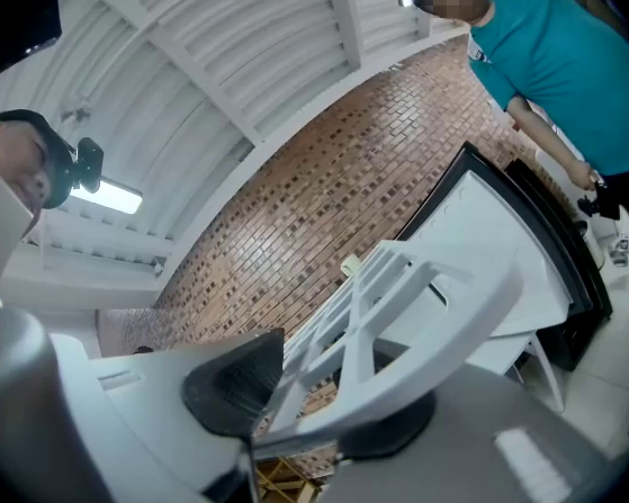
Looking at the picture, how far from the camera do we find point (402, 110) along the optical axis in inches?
42.07

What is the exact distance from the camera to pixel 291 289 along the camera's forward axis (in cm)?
107.8

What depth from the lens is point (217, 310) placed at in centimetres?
122.2

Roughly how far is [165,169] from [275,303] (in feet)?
4.898

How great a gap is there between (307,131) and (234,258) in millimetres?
1230

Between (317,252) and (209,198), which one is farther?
(209,198)

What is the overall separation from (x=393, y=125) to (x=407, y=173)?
1.535 feet

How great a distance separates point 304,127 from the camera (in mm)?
1301

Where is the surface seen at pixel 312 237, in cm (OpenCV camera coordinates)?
(-1.5, -8.8, 109.9)

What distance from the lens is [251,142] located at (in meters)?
1.502

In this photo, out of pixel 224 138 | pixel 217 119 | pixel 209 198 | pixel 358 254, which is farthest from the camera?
pixel 209 198

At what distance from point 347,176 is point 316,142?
433mm

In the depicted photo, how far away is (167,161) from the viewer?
107.7 centimetres

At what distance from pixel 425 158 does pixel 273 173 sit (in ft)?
3.750

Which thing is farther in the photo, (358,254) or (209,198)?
(209,198)

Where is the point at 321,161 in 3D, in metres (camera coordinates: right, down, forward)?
(0.053, -0.674, 1.184)

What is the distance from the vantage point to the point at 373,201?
3.365ft

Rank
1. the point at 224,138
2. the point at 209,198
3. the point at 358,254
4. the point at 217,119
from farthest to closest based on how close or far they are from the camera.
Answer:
the point at 209,198
the point at 224,138
the point at 217,119
the point at 358,254

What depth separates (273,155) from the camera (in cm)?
133.1

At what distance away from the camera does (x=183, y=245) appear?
4.849 ft

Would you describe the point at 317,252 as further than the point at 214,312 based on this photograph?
No

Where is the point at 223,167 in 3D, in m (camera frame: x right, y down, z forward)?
(-0.936, -0.870, 1.516)

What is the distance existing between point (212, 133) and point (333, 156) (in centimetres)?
111.5
